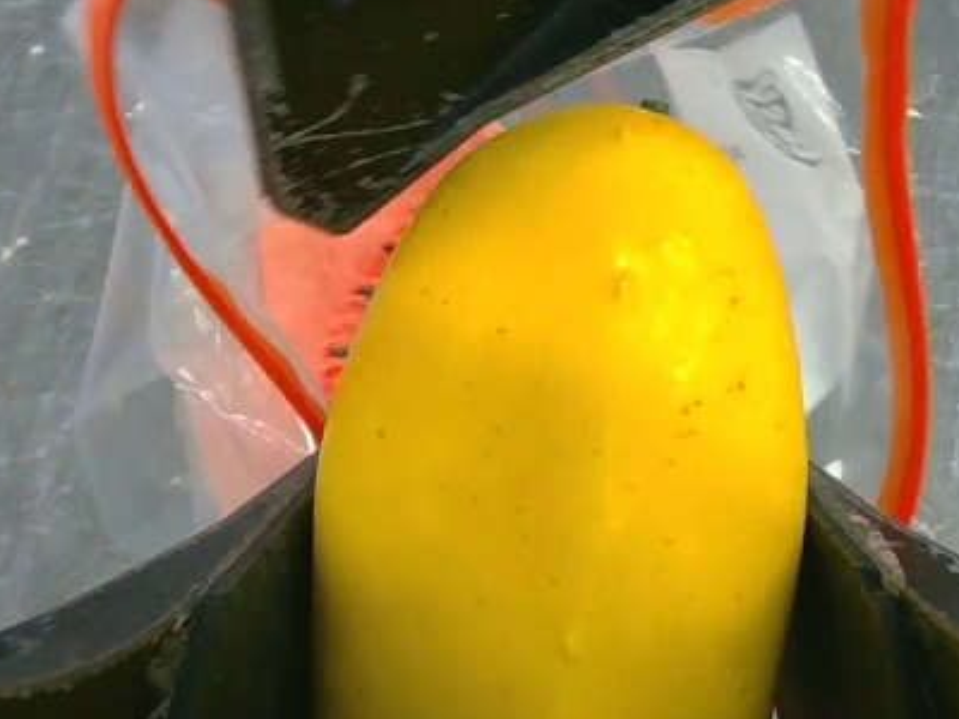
(1) Fingertips: closer than 3 centimetres to the smooth yellow oval fruit? Write 1 for yes and 0 for no.
Solution: 0
